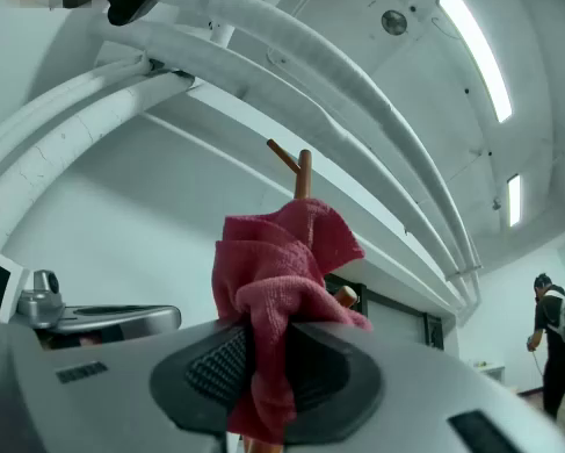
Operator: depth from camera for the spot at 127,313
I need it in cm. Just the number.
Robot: 9.1
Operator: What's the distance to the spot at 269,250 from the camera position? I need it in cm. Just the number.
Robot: 10.3
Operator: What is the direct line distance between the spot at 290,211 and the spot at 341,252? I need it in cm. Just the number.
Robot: 4.4
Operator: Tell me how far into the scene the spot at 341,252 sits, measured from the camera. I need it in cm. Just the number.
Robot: 11.5
